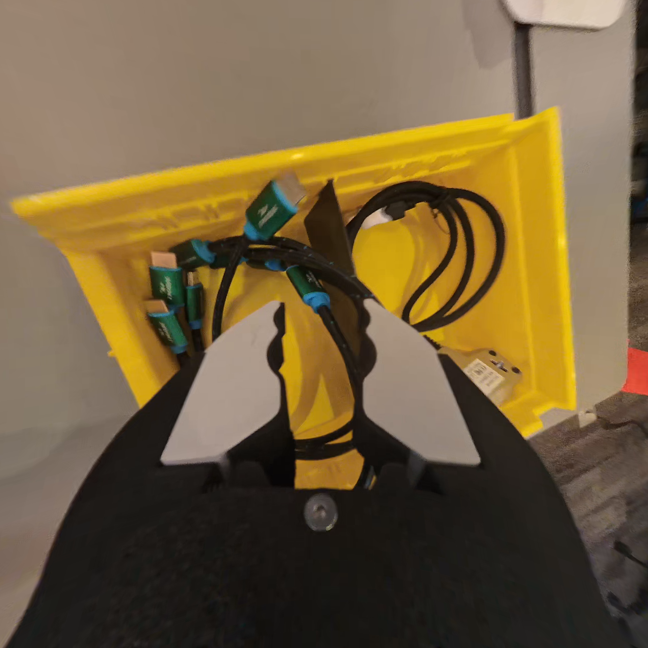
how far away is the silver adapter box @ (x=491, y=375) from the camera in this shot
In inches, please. 9.0 in, roughly.
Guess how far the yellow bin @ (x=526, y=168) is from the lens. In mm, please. Looks like 185 mm.
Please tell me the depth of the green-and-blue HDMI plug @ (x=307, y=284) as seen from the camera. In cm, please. The green-and-blue HDMI plug @ (x=307, y=284) sits about 15.7 cm away.
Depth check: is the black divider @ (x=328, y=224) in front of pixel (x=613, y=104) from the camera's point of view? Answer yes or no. yes
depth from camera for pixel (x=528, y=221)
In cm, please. It's roughly 19.6 cm from the lens.
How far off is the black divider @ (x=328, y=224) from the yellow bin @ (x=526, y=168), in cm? They're about 14.1 cm apart.
